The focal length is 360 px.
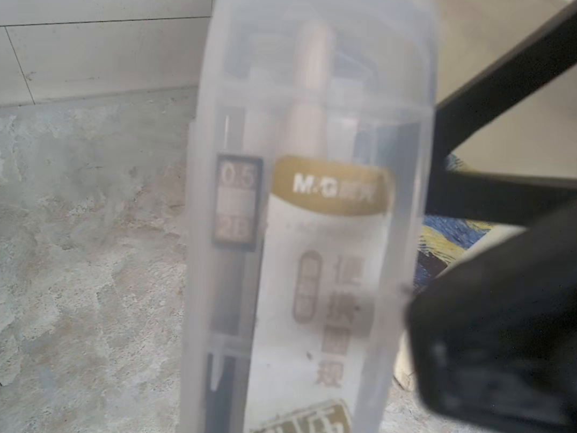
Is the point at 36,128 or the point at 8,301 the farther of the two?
the point at 36,128

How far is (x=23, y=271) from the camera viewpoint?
309 millimetres

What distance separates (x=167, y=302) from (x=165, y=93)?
28.5cm

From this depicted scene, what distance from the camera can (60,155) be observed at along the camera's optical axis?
394mm

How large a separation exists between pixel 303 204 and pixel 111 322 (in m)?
0.296

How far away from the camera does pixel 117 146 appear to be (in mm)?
421

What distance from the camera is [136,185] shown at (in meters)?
0.396

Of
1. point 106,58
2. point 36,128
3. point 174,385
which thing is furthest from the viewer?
point 106,58

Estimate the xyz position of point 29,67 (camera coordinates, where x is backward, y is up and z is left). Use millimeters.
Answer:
(-450, 170, 322)

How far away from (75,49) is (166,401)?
0.413 metres

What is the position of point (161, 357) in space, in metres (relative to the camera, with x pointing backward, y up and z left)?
(-0.296, -0.116, 0.113)

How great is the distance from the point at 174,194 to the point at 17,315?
18.6 cm

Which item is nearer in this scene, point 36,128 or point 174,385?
point 174,385

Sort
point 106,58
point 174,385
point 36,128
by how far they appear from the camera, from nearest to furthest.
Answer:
point 174,385 → point 36,128 → point 106,58

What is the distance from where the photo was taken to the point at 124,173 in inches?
15.80

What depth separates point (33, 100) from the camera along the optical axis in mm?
446

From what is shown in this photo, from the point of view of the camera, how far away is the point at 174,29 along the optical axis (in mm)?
482

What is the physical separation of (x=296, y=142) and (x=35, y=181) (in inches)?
15.68

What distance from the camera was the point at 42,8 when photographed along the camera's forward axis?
421 millimetres

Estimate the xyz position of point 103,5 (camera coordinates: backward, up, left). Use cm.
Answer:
(-44.2, 22.7, 21.7)

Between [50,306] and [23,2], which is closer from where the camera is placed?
[50,306]

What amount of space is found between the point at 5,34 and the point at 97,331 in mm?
352

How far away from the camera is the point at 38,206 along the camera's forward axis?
1.153 feet
